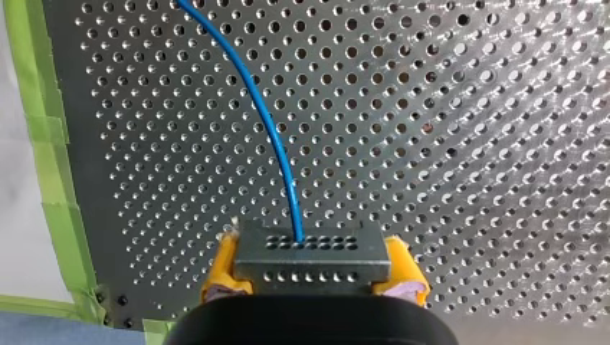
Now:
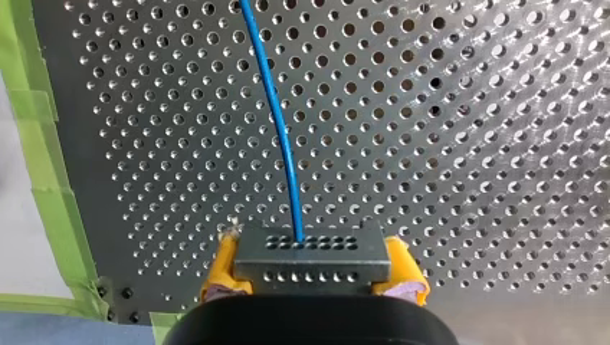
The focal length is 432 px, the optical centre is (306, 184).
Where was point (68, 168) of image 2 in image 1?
[75, 186]
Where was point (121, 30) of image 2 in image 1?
[129, 69]
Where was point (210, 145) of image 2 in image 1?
[203, 172]
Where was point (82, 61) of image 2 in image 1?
[93, 93]
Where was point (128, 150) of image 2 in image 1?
[130, 172]
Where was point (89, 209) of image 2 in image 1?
[93, 222]
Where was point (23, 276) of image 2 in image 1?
[29, 281]
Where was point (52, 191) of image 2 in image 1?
[60, 206]
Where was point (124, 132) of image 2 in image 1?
[127, 156]
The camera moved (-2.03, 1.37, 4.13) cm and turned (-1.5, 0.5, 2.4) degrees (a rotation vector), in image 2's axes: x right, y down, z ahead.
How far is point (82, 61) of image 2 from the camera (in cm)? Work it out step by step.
Same point in image 1: (93, 93)
Lens distortion: small
With the camera's turn undone = (93, 93) rotated by (1.5, -0.5, -2.4) degrees = (83, 90)
Disparity in y = 90 − 61 = 29 px
Pixels from centre = 90 − 184 = -94 px
Depth = (focal length × move down − pixels from centre × move ahead) ÷ disparity = (432 × 1.37 − (-94) × 4.13) ÷ 29 = (591.84 − (-388.22)) ÷ 29 = 980.06 ÷ 29 = 33.8 cm
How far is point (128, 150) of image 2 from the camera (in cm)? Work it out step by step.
Same point in image 1: (130, 172)
Lens distortion: small
With the camera's turn undone = (130, 172) rotated by (1.5, -0.5, -2.4) degrees = (125, 168)
Disparity in y = 168 − 150 = 18 px
Pixels from centre = 168 − 184 = -16 px
Depth = (focal length × move down − pixels from centre × move ahead) ÷ disparity = (432 × 1.37 − (-16) × 4.13) ÷ 18 = (591.84 − (-66.08)) ÷ 18 = 657.92 ÷ 18 = 36.6 cm
